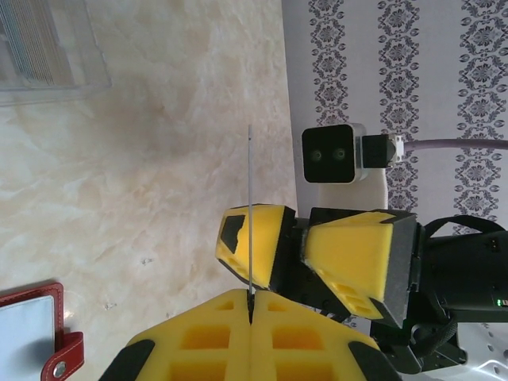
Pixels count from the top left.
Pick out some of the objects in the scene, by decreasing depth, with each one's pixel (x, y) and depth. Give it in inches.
1. clear plastic box: [49, 51]; 8.8 in
2. red leather case: [69, 347]; 8.5 in

